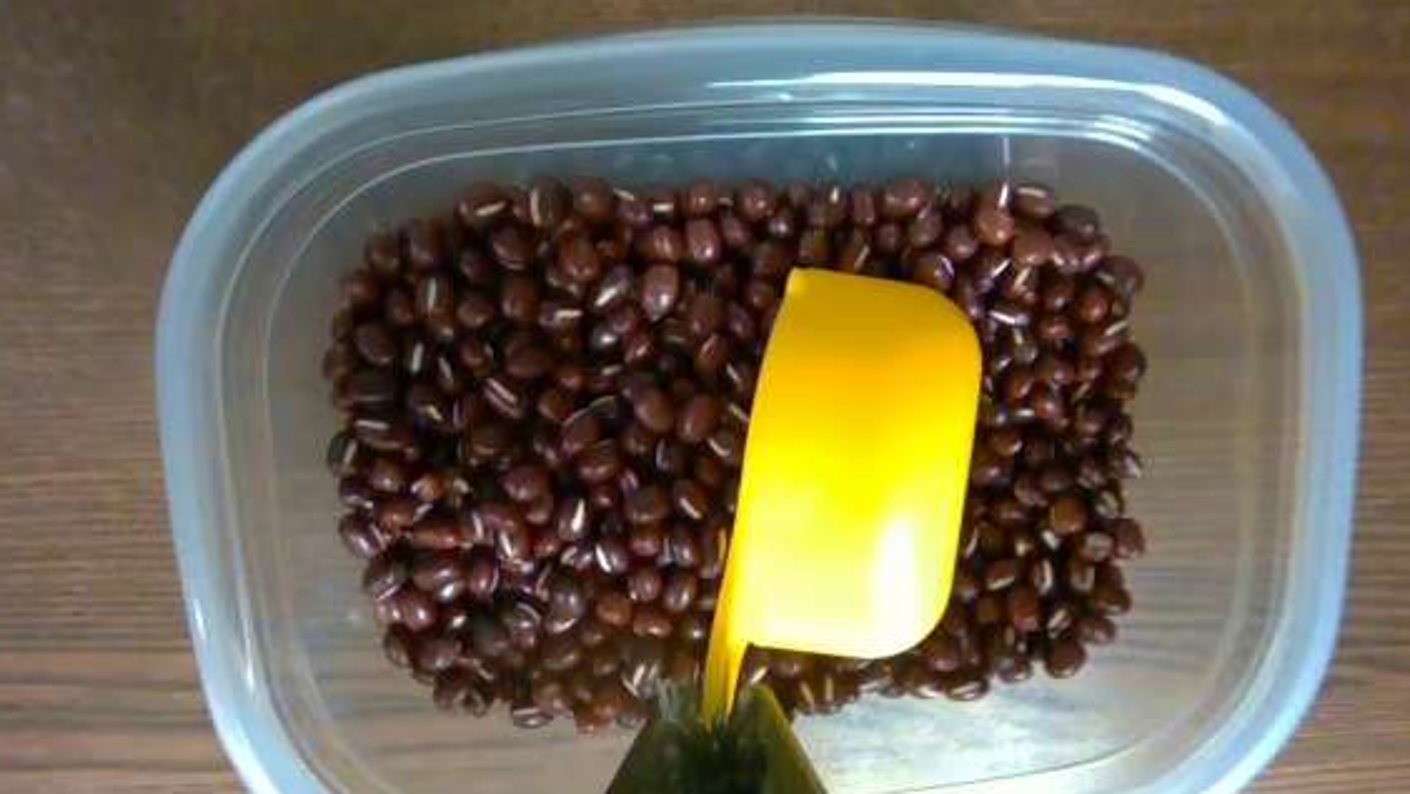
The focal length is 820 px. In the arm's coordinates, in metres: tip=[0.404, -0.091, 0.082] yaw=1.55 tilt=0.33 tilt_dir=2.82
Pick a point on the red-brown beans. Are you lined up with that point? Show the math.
Red-brown beans: at (562, 429)
Spot straight below the gripper: (688, 532)
Gap right in the picture ~ -0.022 m
Gap up in the picture ~ 0.031 m
Picture right, in the arm's axes = (cos(yaw), sin(yaw)) = (cos(1.55), sin(1.55)) = (0.021, 1.000)
Picture up, in the arm's axes = (-sin(yaw), cos(yaw)) = (-1.000, 0.021)
Move = gap right * picture right + gap up * picture up = -0.022 * (0.021, 1.000) + 0.031 * (-1.000, 0.021) = (-0.031, -0.021) m
New position = tip + move = (0.404, -0.091) + (-0.031, -0.021) = (0.373, -0.112) m
Length of the move = sqrt((-0.031)**2 + (-0.021)**2) = 0.037 m
Lined up (within 0.02 m)? 0.037 >= 0.02, so no
